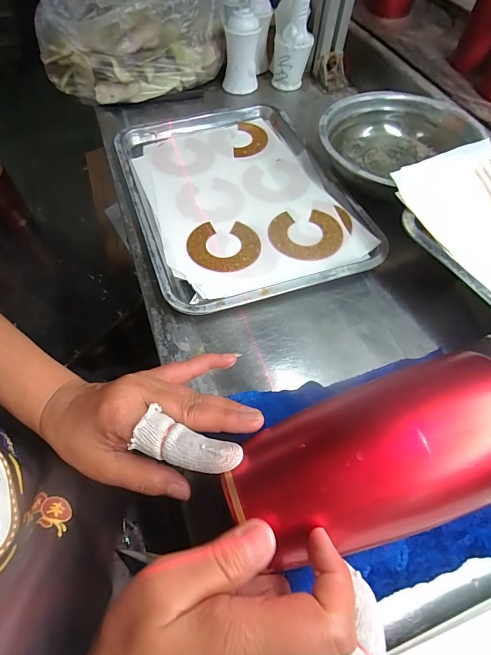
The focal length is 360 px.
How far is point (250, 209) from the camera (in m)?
0.451
